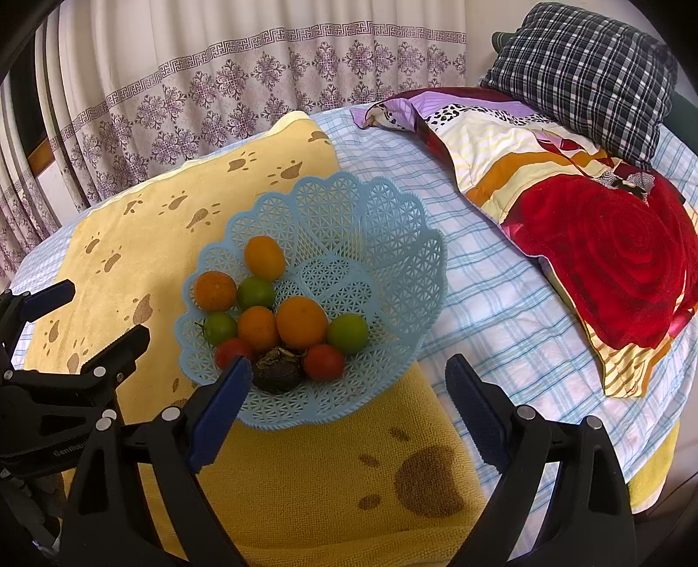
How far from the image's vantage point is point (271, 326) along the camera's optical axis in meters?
0.189

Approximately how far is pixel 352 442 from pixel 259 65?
3.141 feet

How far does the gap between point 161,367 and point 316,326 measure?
16.2cm

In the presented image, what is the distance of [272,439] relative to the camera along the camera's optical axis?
5.84 inches

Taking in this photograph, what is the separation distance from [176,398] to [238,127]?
32.46 inches

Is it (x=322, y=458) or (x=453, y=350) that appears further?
(x=453, y=350)

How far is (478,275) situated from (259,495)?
24.0 cm

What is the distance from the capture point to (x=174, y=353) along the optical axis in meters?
0.210

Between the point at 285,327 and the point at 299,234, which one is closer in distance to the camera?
the point at 285,327

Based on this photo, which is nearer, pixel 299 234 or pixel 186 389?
pixel 186 389

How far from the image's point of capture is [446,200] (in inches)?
11.63

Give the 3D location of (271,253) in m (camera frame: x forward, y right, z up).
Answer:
(0.229, -0.066, 0.029)

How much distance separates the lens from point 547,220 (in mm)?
193

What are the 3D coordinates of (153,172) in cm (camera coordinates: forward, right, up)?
(70.6, -68.3, 40.4)

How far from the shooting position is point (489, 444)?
0.067m

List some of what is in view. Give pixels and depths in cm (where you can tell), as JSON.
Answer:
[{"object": "rose-print quilt", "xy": [611, 271]}, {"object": "basket", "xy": [393, 262], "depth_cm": 20.9}, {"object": "plaid pillow", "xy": [580, 74]}]

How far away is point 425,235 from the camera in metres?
0.176

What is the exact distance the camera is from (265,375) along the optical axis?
0.535 feet
